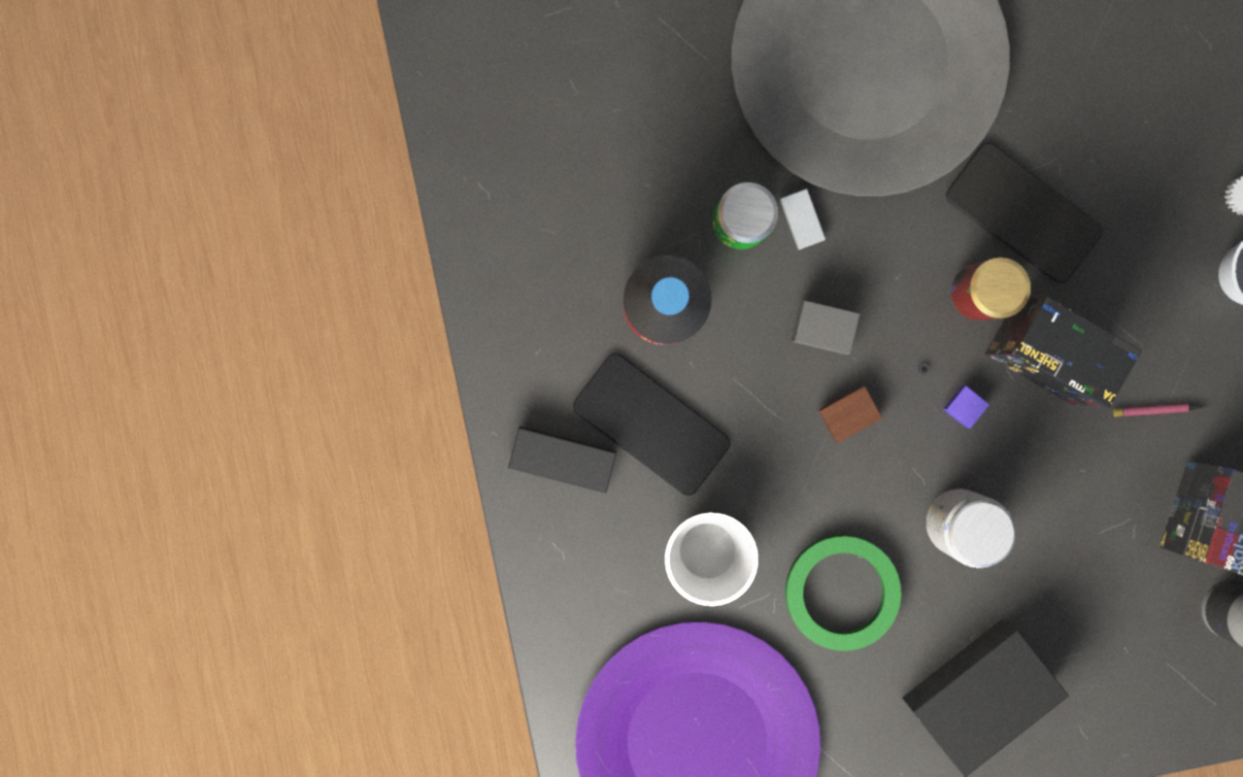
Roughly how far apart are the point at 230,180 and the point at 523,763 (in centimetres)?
84.0

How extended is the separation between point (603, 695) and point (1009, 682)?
0.375 metres

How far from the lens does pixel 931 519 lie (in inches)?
87.37

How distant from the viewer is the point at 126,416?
10.182 feet

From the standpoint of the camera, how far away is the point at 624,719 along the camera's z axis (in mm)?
2258

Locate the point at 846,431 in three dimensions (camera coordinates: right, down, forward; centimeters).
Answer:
(20.8, 4.0, 223.1)

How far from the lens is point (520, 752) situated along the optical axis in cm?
310.9

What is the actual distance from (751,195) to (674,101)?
178mm

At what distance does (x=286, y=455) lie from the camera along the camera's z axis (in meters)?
3.104

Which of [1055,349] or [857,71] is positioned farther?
[857,71]

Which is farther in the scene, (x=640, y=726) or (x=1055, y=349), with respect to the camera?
(x=640, y=726)

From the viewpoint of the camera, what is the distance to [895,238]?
7.409ft

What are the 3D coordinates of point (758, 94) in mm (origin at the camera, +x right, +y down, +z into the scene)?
(127, -273, 2240)

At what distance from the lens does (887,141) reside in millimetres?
2252

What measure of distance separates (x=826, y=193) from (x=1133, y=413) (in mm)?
352

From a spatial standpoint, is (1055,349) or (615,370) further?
(615,370)

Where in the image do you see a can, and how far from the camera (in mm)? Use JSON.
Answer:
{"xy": [745, 216], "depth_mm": 2124}

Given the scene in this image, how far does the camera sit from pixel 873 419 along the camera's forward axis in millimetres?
2231
